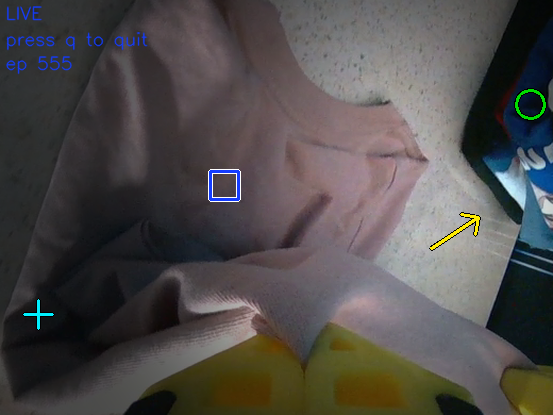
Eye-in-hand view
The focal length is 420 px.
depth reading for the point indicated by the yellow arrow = 51.6 centimetres
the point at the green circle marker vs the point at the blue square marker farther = the point at the green circle marker
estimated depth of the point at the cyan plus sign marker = 19.2 centimetres
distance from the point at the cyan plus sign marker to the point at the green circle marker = 40.7 centimetres
